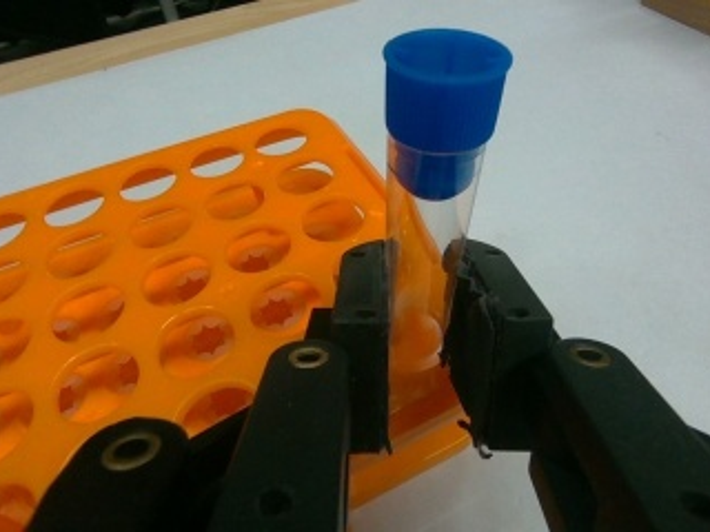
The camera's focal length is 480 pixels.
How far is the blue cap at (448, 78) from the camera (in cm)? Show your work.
True span ≈ 1.4 cm
Endpoints: (448, 29), (448, 151)
Apparent span = 151 − 29 = 122 px
Depth = focal length × true span ÷ apparent span = 480 × 1.4 ÷ 122 = 5.5 cm
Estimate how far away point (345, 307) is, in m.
0.08
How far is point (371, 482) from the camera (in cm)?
10.5
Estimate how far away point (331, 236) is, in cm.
14.0
